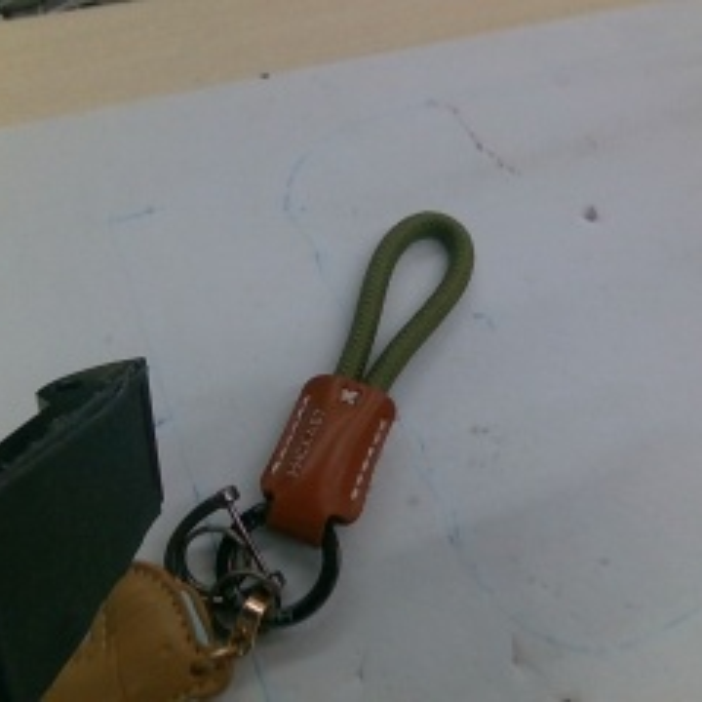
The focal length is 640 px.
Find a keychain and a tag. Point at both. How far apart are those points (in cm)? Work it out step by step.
Keychain: at (176, 624), depth ≈ 13.0 cm
Tag: at (320, 472), depth ≈ 14.2 cm
Offset in the image plane ≈ 4.1 cm
Depth offset = 14.2 − 13.0 = 1.2 cm
Straight-line distance = √(offset in the image plane² + depth offset²) = √(4.1² + 1.2²) = 4.3 cm
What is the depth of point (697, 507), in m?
0.164
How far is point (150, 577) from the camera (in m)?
0.134
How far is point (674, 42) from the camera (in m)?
0.261
